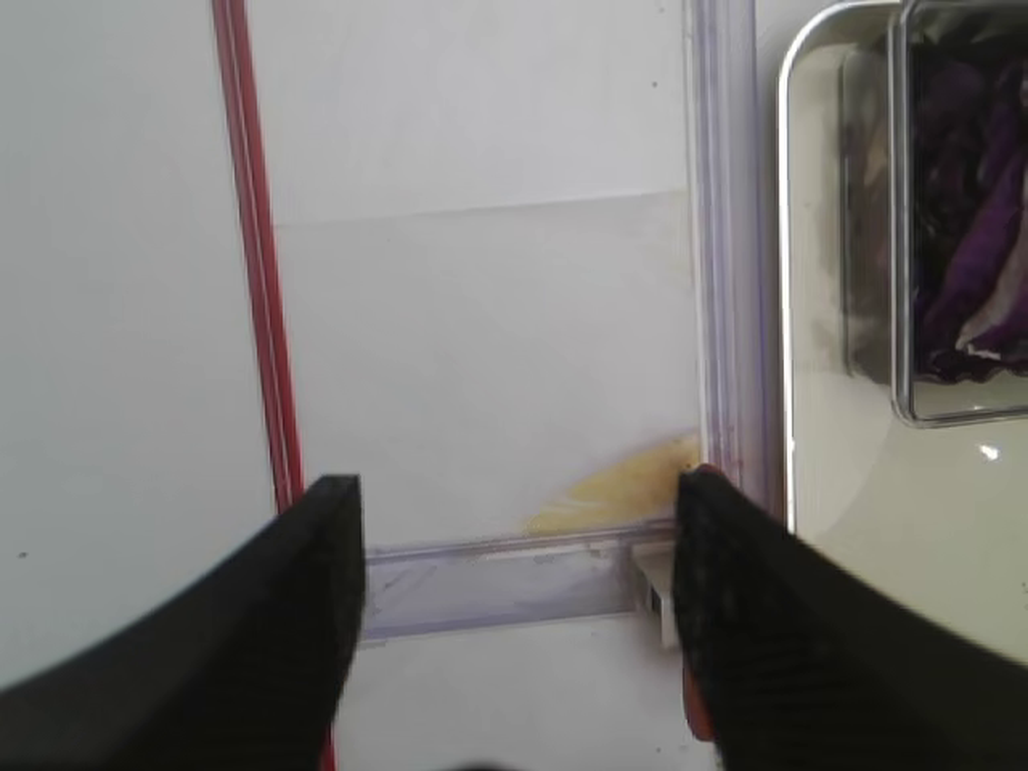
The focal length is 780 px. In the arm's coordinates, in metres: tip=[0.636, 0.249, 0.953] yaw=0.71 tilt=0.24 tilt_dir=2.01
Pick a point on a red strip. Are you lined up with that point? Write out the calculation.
Red strip: pixel (259, 288)
Where the gripper would land: (483, 355)
Offset right in the image ≈ -0.081 m
Offset up in the image ≈ 0.026 m
Image right, in the arm's axes = (cos(yaw), sin(yaw)) = (cos(0.71), sin(0.71)) = (0.758, 0.652)
Image up, in the arm's axes = (-sin(yaw), cos(yaw)) = (-0.652, 0.758)
Move = offset right · image right + offset up · image up = -0.081 · (0.758, 0.652) + 0.026 · (-0.652, 0.758) = (-0.078, -0.033) m
Goal = tip + move = (0.636, 0.249) + (-0.078, -0.033) = (0.558, 0.216) m
Distance to move = √((-0.078)² + (-0.033)²) = 0.085 m
Lined up (within 0.02 m)? 0.085 ≥ 0.02, so no
